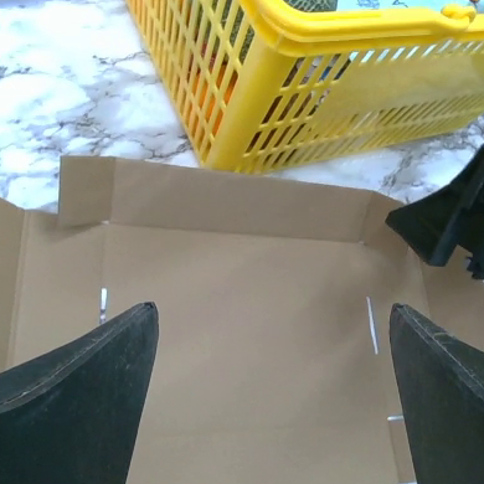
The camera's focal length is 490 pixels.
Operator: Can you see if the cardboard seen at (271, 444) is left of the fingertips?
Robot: Yes.
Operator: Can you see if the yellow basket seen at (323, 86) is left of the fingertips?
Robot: No.
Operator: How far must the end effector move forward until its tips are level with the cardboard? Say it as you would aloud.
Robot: Two inches.
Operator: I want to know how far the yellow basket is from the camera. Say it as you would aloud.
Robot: Fourteen inches.
